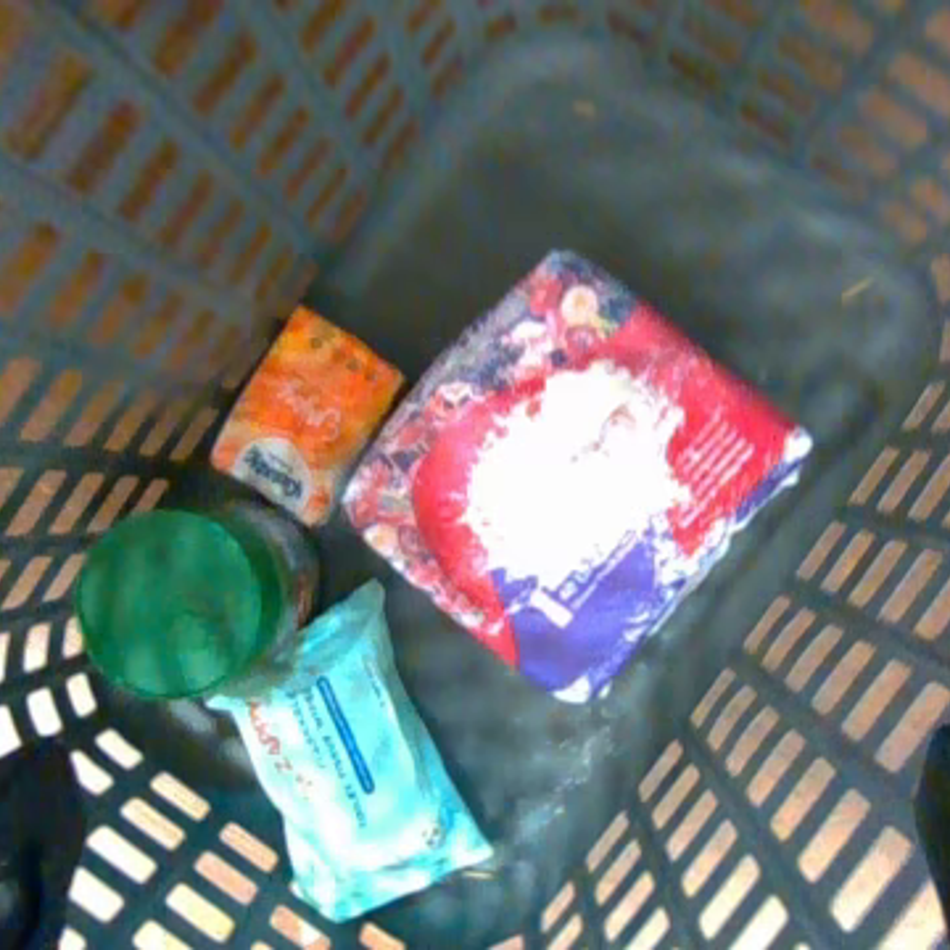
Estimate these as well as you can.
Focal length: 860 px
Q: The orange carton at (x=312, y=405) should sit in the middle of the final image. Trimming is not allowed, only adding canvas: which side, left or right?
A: Left.
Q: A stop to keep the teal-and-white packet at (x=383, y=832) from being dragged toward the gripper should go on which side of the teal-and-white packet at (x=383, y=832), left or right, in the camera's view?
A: Right.
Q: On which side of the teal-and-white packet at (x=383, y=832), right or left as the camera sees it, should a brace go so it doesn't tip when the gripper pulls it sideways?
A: Right.
